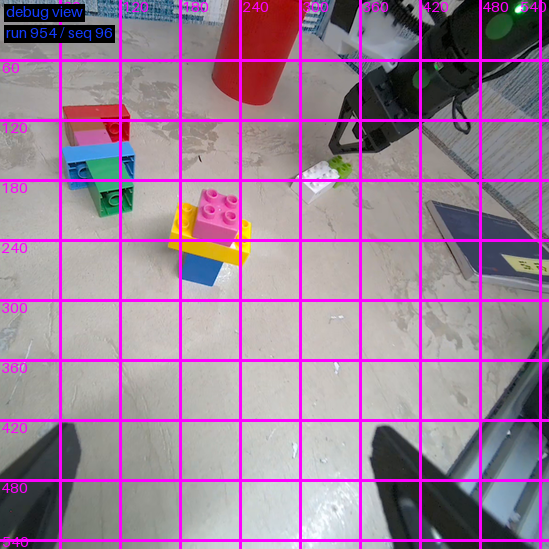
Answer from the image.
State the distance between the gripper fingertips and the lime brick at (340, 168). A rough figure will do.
about 389 millimetres
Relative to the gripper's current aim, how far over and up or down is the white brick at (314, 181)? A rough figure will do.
right by 104 millimetres, then up by 4 millimetres
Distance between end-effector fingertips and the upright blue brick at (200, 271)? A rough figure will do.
about 178 millimetres
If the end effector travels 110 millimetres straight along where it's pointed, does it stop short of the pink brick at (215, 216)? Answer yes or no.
yes
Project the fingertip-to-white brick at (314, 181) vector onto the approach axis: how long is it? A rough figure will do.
about 319 millimetres
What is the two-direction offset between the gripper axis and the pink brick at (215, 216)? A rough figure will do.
left by 10 millimetres, then up by 17 millimetres
